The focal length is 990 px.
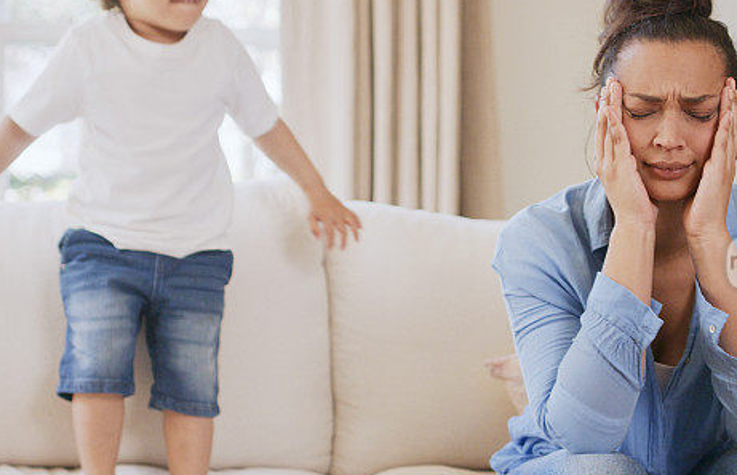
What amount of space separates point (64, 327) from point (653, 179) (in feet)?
3.41

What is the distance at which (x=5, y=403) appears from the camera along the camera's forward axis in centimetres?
169

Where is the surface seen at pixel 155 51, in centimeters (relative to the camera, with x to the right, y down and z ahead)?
(-35, -31, 170)

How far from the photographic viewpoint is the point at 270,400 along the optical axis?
68.8 inches

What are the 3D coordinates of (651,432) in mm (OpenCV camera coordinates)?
(352, 243, 1212)

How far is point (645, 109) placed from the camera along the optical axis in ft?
3.83

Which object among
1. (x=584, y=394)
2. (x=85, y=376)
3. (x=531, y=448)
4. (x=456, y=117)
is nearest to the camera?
(x=584, y=394)

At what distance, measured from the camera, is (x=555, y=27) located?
295 centimetres

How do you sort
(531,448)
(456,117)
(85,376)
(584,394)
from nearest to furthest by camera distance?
(584,394) < (531,448) < (85,376) < (456,117)

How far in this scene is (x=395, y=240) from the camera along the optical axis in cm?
185

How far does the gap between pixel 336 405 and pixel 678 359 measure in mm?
733

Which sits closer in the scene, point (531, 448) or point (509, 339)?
point (531, 448)

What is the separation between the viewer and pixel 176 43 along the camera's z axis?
1717mm

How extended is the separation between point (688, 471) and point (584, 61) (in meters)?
1.93

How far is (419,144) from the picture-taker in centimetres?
277

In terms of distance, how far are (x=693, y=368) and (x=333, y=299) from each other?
30.8 inches

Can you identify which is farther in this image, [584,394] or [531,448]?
[531,448]

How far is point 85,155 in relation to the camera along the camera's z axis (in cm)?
173

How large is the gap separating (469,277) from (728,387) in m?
0.76

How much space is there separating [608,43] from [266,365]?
0.85 metres

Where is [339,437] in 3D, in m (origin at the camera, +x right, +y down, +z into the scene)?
(-0.05, 0.36, 1.79)

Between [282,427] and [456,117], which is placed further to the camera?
[456,117]

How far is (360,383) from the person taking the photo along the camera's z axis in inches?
69.8
